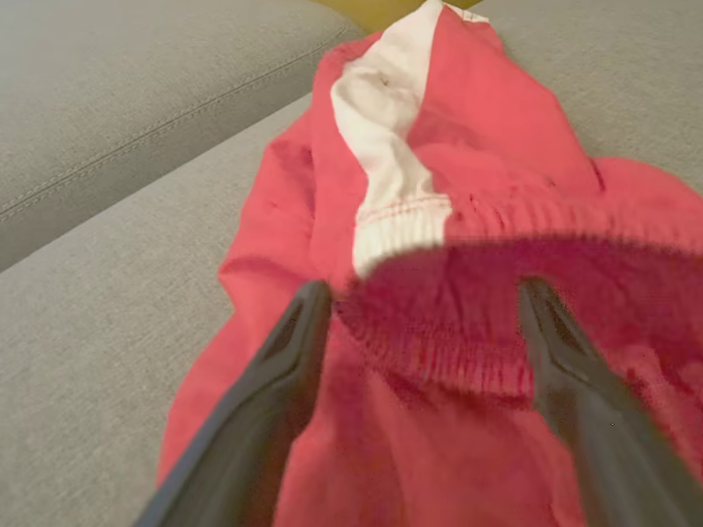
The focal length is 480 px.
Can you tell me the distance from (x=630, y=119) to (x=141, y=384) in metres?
0.239

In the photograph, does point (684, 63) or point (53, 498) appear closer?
point (53, 498)

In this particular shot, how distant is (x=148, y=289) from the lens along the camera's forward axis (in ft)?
0.719

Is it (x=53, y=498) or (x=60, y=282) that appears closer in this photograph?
(x=53, y=498)

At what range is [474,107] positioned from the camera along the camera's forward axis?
7.36 inches

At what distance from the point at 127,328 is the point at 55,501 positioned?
0.063 metres

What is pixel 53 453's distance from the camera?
7.07 inches

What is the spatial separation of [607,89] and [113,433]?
0.265 meters

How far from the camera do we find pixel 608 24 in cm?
27.1

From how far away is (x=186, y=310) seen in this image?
20.2 centimetres

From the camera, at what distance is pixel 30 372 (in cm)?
20.8

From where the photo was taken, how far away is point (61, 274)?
0.801 ft

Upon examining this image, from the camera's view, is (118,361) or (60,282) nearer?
(118,361)

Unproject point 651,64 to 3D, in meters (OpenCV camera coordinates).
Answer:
(0.165, -0.110, 0.233)

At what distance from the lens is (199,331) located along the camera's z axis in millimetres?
192

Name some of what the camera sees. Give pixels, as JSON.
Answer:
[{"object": "elastic waistband", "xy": [430, 348]}]

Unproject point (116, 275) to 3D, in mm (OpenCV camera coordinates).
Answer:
(-106, 5, 232)

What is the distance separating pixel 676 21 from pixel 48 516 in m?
0.382
